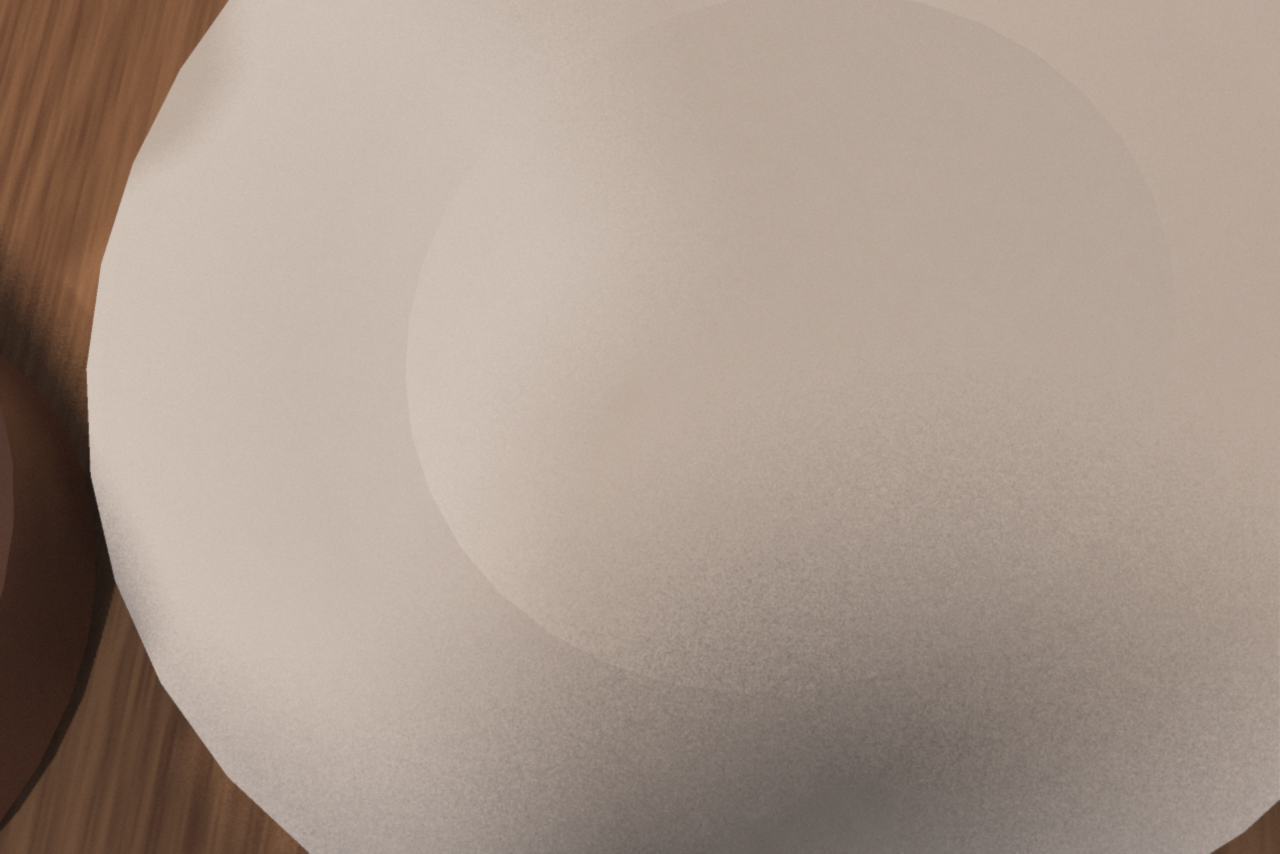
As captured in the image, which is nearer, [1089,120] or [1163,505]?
[1163,505]

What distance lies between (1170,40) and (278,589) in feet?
0.541

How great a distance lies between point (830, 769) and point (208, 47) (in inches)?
6.37

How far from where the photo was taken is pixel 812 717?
289 millimetres

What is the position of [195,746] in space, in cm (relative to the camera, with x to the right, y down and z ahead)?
(-7.1, 5.1, 31.5)

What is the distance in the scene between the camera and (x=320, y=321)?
1.084 feet

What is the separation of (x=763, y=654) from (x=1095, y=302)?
0.075 meters

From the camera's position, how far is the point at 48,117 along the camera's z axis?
37.2cm

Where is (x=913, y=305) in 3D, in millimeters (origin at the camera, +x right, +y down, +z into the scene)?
(43, -19, 313)

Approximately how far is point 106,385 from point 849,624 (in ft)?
0.405

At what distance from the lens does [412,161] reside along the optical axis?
13.43 inches

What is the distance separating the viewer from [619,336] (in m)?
0.322

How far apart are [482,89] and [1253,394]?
140 mm

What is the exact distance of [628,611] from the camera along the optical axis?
303mm

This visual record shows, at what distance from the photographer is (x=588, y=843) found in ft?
0.912

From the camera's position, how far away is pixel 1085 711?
0.274m

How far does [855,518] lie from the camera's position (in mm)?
301

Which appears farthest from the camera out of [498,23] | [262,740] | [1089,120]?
[498,23]

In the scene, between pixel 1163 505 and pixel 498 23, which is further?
pixel 498 23

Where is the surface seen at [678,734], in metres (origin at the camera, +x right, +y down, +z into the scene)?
(0.006, 0.045, 0.291)

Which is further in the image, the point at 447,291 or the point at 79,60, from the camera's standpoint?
the point at 79,60

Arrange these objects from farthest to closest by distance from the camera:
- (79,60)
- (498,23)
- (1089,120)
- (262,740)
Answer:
(79,60) → (498,23) → (1089,120) → (262,740)

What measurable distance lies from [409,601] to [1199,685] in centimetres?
11.9
